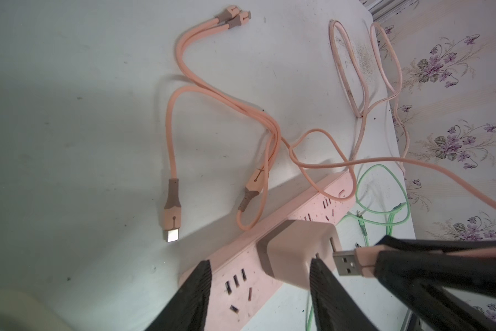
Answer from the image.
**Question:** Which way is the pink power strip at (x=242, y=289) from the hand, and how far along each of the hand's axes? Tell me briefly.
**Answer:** Head 14 millimetres left, 41 millimetres down and 15 millimetres forward.

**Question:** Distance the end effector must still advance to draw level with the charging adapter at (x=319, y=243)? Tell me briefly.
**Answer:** About 19 millimetres, forward only.

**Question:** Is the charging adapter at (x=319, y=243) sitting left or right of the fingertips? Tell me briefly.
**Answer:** right

